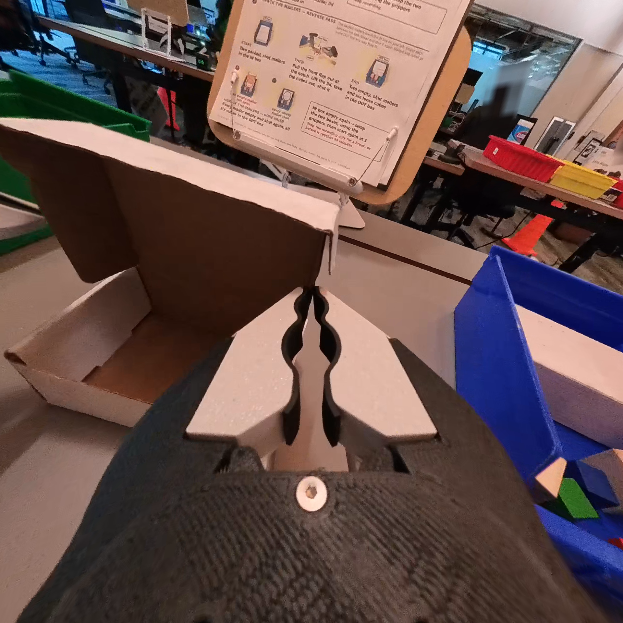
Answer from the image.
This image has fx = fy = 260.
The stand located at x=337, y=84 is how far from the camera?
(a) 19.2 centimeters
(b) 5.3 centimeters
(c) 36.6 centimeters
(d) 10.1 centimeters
c
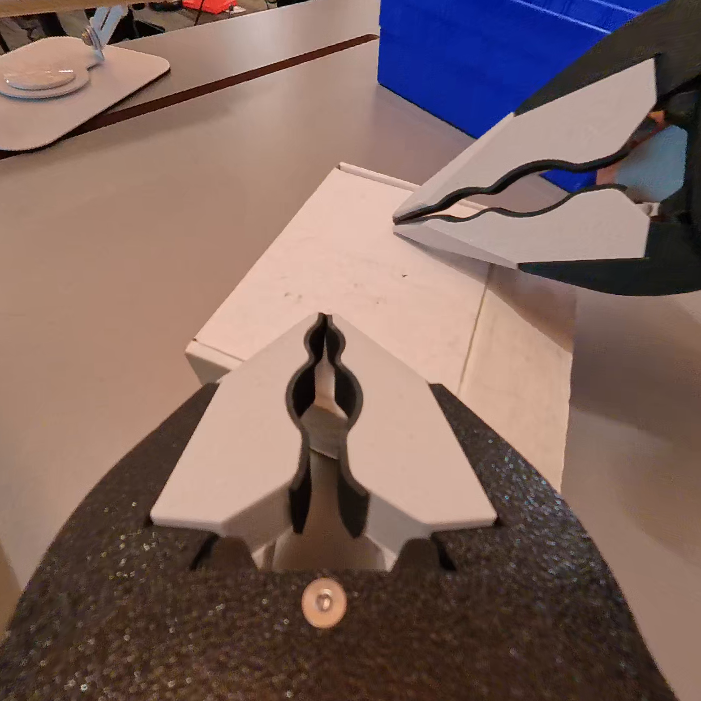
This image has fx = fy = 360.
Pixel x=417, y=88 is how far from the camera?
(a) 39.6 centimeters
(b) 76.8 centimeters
a
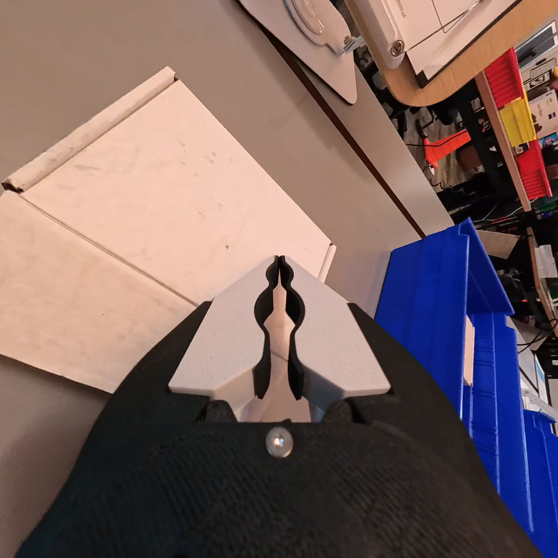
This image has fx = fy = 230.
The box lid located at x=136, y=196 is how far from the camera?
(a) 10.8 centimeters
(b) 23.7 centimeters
a
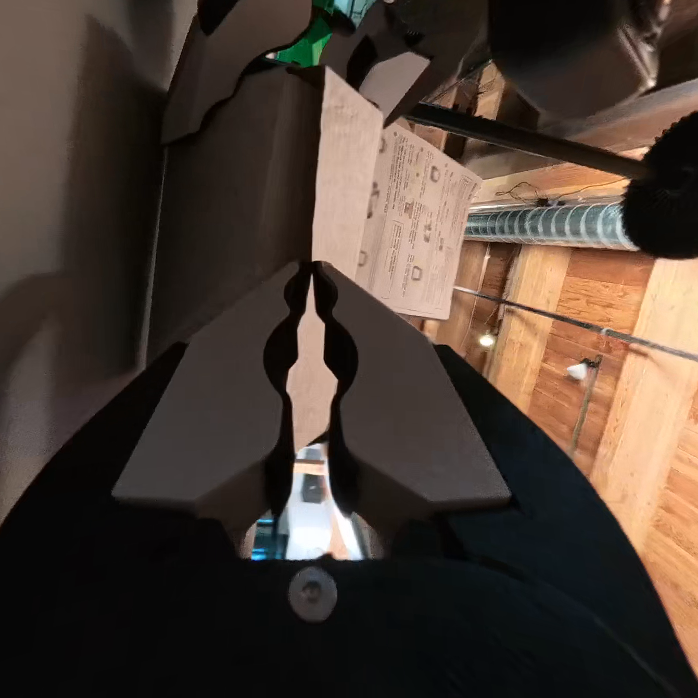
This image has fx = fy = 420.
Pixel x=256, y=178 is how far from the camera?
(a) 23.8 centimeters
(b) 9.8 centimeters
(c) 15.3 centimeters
c
